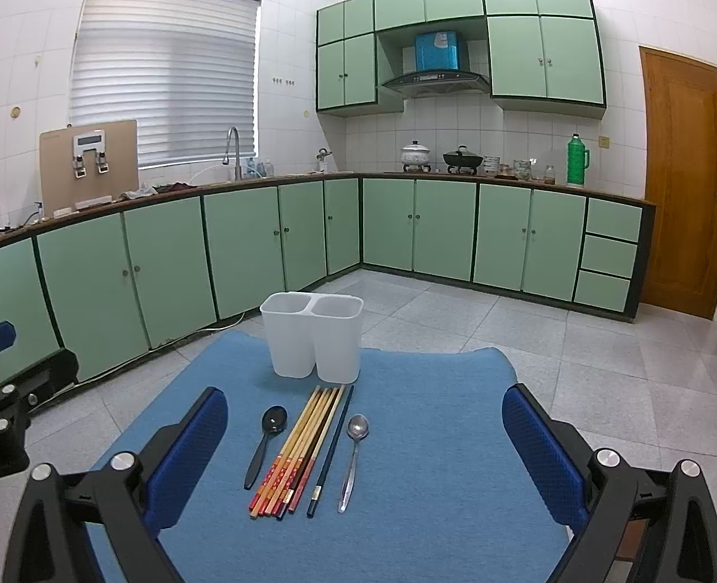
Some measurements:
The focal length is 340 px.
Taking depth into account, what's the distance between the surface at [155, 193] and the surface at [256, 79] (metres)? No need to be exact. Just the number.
1.4
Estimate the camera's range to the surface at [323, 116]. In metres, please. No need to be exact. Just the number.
2.8
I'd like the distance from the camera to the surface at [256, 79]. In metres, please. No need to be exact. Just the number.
2.1
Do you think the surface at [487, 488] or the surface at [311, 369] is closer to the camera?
surface at [487, 488]
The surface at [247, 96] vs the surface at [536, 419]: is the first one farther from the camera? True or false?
true
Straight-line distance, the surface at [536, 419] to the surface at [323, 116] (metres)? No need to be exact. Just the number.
3.2
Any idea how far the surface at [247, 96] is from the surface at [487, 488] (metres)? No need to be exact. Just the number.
2.7
